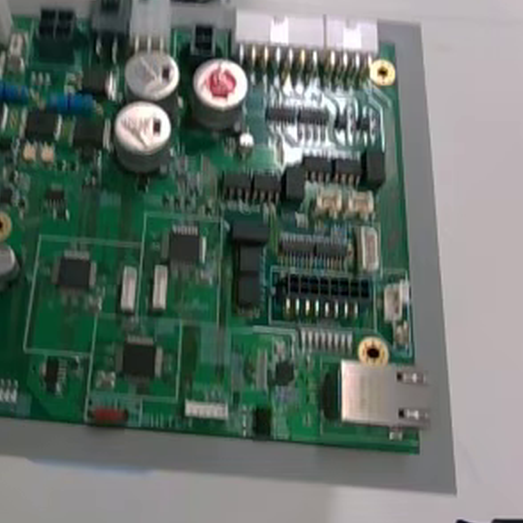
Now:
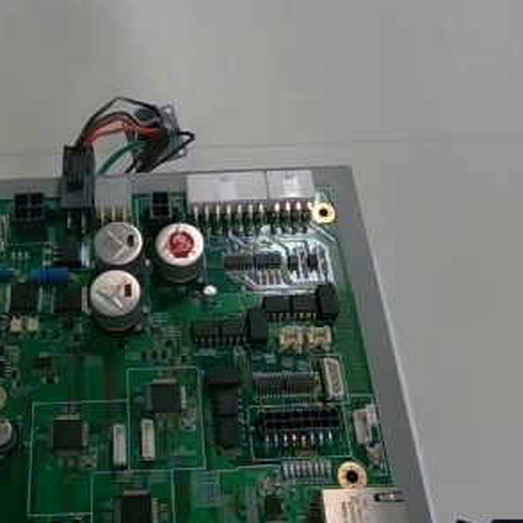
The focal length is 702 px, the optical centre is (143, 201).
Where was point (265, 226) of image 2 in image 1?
[316, 79]
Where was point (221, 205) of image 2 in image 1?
[270, 48]
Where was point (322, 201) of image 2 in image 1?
[383, 59]
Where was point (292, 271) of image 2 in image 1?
[340, 130]
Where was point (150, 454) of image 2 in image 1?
[160, 303]
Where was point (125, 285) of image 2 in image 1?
[154, 120]
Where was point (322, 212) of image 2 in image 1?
[381, 71]
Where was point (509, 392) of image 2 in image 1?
out of view
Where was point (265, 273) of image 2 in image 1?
[310, 128]
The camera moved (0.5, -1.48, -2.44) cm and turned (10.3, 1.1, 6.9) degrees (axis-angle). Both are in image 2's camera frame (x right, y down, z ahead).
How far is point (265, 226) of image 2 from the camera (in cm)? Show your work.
Same point in image 1: (316, 79)
Lens distortion: small
With the camera's turn undone = (316, 79) rotated by (-10.3, -1.1, -6.9) degrees = (291, 188)
Parallax in y = 188 − 226 = -38 px
Pixels from centre = 188 − 201 = -13 px
Depth = (focal length × move down − pixels from centre × move ahead) ÷ parallax = (702 × (-1.48) − (-13) × (-2.44)) ÷ (-38) = (-1038.96 − 31.72) ÷ (-38) = -1070.68 ÷ (-38) = 28.2 cm
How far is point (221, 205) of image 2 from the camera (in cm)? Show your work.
Same point in image 1: (270, 48)
Lens distortion: small
With the camera's turn undone = (270, 48) rotated by (-10.3, -1.1, -6.9) degrees = (242, 164)
Parallax in y = 164 − 205 = -41 px
Pixels from centre = 164 − 201 = -37 px
Depth = (focal length × move down − pixels from centre × move ahead) ÷ parallax = (702 × (-1.48) − (-37) × (-2.44)) ÷ (-41) = (-1038.96 − 90.28) ÷ (-41) = -1129.24 ÷ (-41) = 27.5 cm
